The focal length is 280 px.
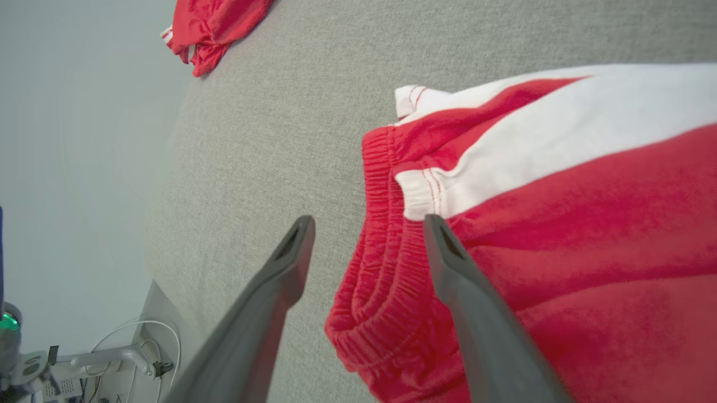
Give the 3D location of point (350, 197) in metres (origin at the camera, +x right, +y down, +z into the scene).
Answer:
(-0.004, -0.002, 0.186)

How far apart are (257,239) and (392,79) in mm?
168

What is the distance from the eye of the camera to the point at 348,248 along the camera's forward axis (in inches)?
7.02

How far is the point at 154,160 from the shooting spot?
0.874 meters

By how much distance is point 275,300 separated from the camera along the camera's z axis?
74 millimetres

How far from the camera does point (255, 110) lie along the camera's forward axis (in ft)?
0.924

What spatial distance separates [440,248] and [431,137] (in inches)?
2.39

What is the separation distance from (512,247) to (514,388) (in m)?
0.064

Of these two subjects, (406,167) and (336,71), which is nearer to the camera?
(406,167)

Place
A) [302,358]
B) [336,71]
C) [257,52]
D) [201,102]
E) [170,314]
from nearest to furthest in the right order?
[302,358] < [336,71] < [257,52] < [201,102] < [170,314]

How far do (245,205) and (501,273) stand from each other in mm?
222

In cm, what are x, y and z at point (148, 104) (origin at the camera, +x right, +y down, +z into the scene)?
(-64.3, -29.7, 82.9)

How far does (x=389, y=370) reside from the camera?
11.4 centimetres

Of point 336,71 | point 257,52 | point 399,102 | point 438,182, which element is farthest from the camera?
point 257,52

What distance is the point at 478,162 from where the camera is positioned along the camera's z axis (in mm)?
114

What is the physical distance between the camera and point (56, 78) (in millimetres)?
666

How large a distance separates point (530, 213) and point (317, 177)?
145 mm

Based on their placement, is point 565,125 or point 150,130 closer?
point 565,125

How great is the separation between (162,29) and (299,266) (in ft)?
3.481

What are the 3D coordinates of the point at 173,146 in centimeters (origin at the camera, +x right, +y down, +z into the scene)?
(-27.8, -8.2, 41.1)

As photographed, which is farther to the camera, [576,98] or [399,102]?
[399,102]

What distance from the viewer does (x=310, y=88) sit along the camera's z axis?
238mm

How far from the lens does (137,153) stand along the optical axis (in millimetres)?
845
